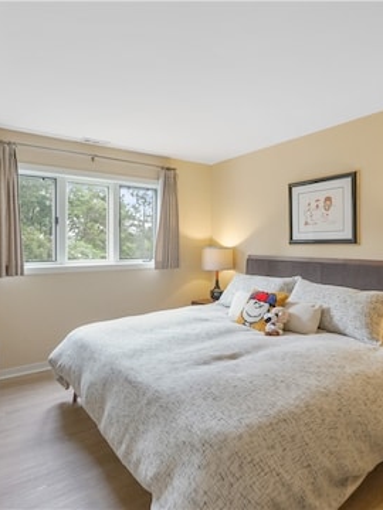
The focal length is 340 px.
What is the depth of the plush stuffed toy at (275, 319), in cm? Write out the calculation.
Endpoints: (275, 307), (275, 335)
Physical size ≈ 21.7 cm
Size in the image = 335 - 307 = 28 px
Distance = focal length * physical size / size in the image = 340 * 21.7 / 28 = 263.5 cm
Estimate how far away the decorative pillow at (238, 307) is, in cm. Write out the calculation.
Endpoints: (244, 291), (230, 319)
Physical size ≈ 28.3 cm
Size in the image = sqrt((244 - 230)^2 + (319 - 291)^2) = 31 px
Distance = focal length * physical size / size in the image = 340 * 28.3 / 31 = 310.4 cm
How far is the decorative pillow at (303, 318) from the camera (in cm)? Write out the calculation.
Endpoints: (286, 318), (320, 318)
Physical size ≈ 25.8 cm
Size in the image = 320 - 286 = 34 px
Distance = focal length * physical size / size in the image = 340 * 25.8 / 34 = 258.0 cm
